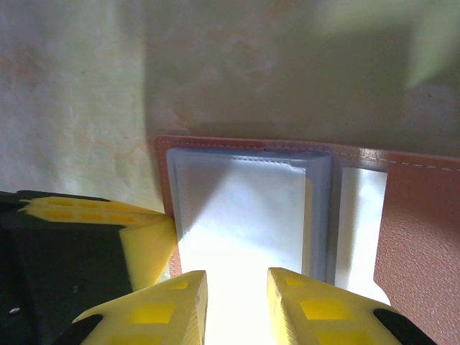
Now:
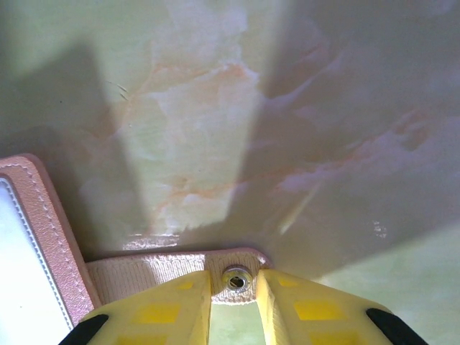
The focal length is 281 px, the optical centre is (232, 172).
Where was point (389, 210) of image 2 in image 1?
out of view
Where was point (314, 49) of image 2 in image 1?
out of view
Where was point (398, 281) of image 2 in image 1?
out of view
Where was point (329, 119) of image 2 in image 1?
out of view
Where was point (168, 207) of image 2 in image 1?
out of view
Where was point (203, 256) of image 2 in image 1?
out of view
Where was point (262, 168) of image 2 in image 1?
out of view
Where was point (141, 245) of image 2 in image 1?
out of view
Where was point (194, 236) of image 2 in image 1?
out of view
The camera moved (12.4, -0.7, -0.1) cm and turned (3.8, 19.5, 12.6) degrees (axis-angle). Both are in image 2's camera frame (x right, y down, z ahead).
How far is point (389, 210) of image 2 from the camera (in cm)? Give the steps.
In image 1: out of view, so can't triangulate
Estimated depth ≈ 8.0 cm
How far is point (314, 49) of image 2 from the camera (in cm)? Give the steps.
In image 1: out of view, so can't triangulate
Estimated depth ≈ 7.1 cm
